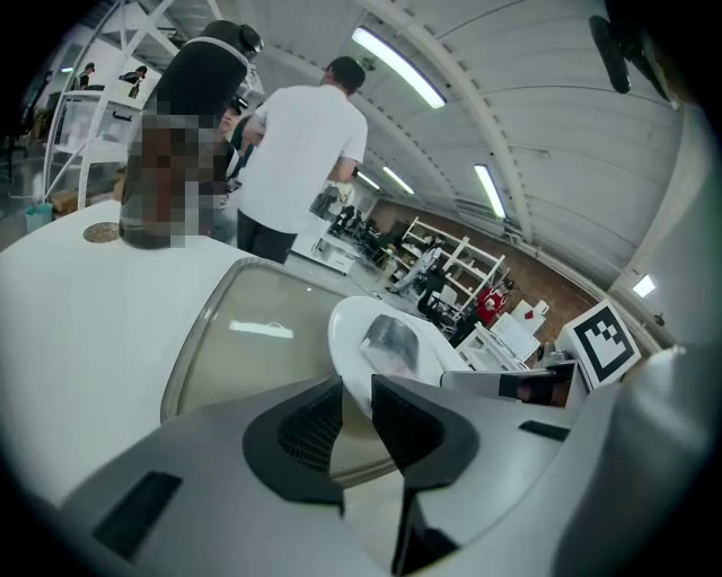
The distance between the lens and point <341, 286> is 7.6 feet.
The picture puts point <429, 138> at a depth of 7.8 feet.
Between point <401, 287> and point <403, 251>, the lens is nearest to point <401, 287>.
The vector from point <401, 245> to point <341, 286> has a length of 10.5 feet.
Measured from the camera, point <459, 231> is 13.3 feet away.
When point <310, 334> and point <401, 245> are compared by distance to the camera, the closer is point <310, 334>.
